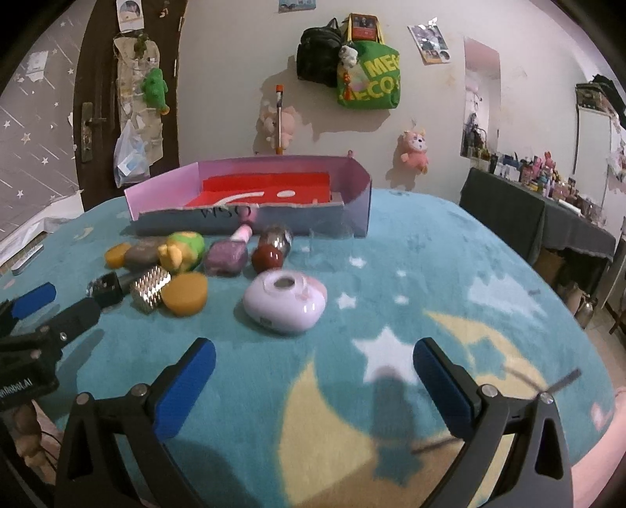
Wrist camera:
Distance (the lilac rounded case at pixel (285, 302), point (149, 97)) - 130.2 cm
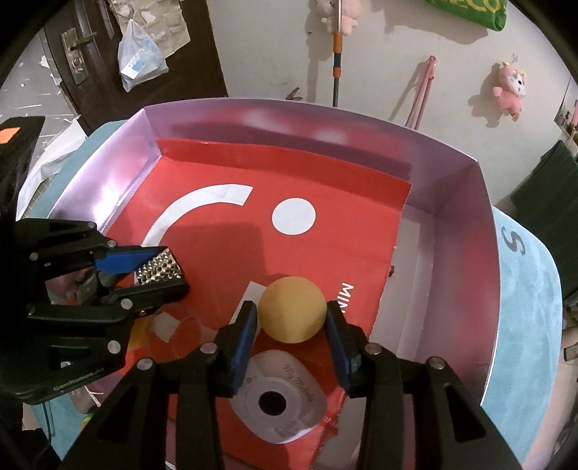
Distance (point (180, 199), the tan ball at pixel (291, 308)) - 14.3 cm
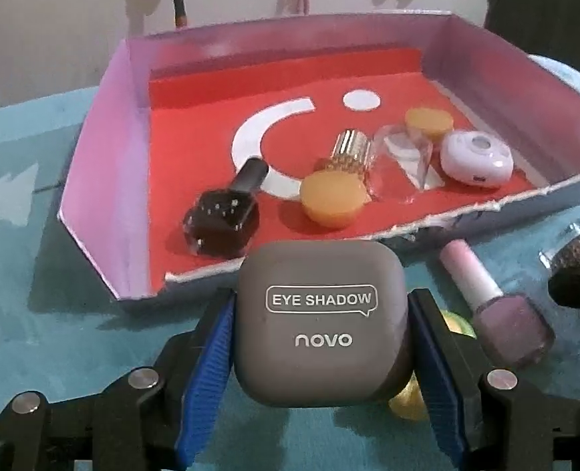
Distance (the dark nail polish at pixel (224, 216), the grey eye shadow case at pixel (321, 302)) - 11.2 cm
